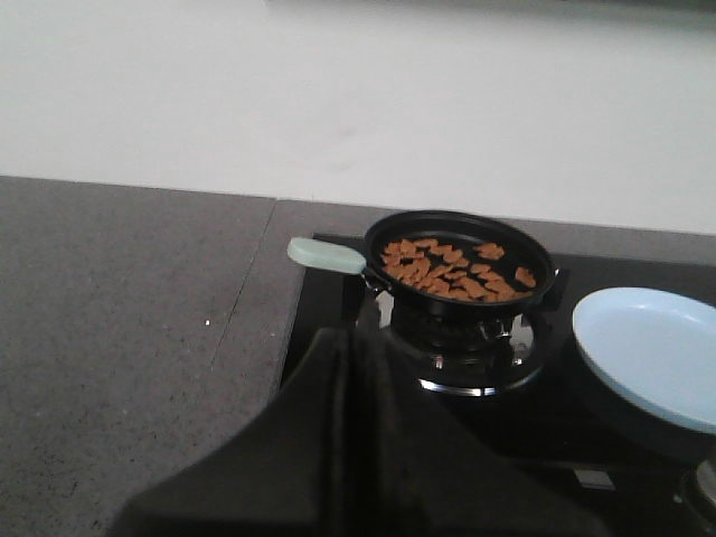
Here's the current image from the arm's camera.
> what is distance of the meat at pixel (454,269) to the camera
(Unit: cm) Reply in plain English.
I'd estimate 49.3 centimeters.
> I need to know if the spot at pixel (662,446) is closer than 27 centimeters to the camera. Yes or no?
no
> Estimate depth: the spot at pixel (40,312). (Unit: cm) Reply in plain English.
Around 51.5 centimeters.
> The spot at pixel (190,105) closer than the plate at pixel (653,352)? Yes or no?
no
> Which is farther from the spot the photo was taken from, the spot at pixel (357,352) or the spot at pixel (477,299)? Reply in plain English.
That's the spot at pixel (477,299).
> Depth estimate for the spot at pixel (698,482), please. (Unit: cm) Reply in plain English.
The spot at pixel (698,482) sits about 37.9 centimeters away.
> I'd like the distance from the camera to the spot at pixel (593,82). (Unit: cm) Reply in plain English.
Somewhere near 67.5 centimeters.
